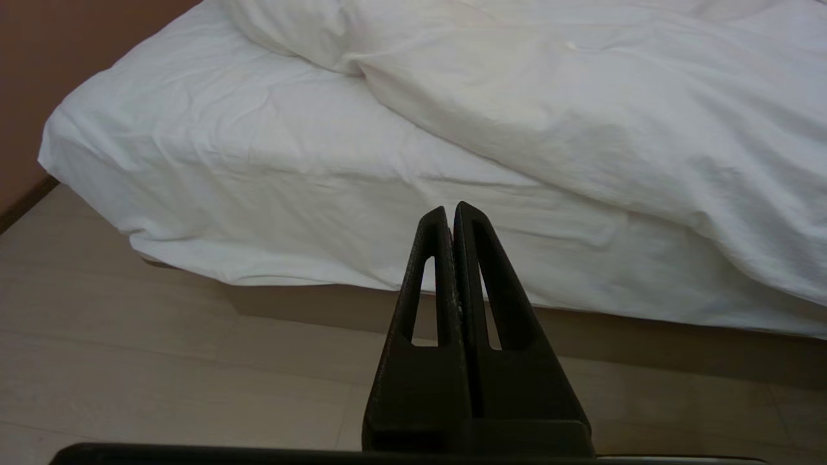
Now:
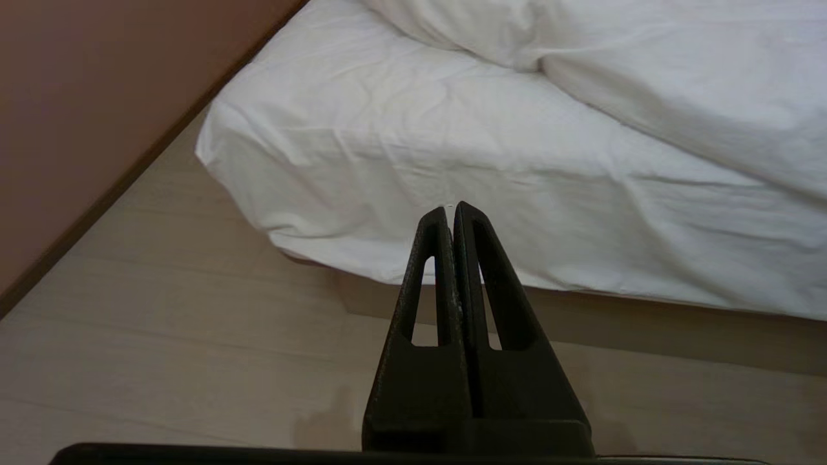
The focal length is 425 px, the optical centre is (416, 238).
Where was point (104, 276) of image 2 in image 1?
[11, 280]
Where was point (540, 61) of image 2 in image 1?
[356, 65]
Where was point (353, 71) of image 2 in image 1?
[186, 78]
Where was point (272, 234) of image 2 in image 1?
[131, 237]
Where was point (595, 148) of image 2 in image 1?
[387, 151]
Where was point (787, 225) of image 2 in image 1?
[573, 224]
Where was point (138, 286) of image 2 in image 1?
[43, 289]
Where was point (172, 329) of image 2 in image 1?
[69, 331]
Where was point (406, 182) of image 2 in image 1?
[227, 186]
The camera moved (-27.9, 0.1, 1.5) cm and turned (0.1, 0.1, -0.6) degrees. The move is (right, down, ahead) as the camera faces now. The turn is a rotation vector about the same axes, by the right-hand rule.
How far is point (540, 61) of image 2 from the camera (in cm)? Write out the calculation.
Same point in image 1: (356, 65)
Lens distortion: small
With the camera's turn undone = (356, 65) rotated by (-0.1, -0.1, 0.6) degrees = (357, 65)
Parallax in x = 357 - 540 = -183 px
Pixels from centre = 357 - 416 = -59 px
Depth = (focal length × move right - pixels from centre × move ahead) / parallax = (425 × (-27.9) - (-59) × 1.5) / (-183) = (-11857.5 - (-88.5)) / (-183) = -11769 / (-183) = 64.3 cm
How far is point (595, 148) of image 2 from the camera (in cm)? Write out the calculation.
Same point in image 1: (387, 151)
Lens distortion: small
With the camera's turn undone = (387, 151) rotated by (-0.1, -0.1, 0.6) degrees = (387, 151)
Parallax in x = 387 - 595 = -208 px
Pixels from centre = 387 - 416 = -29 px
Depth = (focal length × move right - pixels from centre × move ahead) / parallax = (425 × (-27.9) - (-29) × 1.5) / (-208) = (-11857.5 - (-43.5)) / (-208) = -11814 / (-208) = 56.8 cm
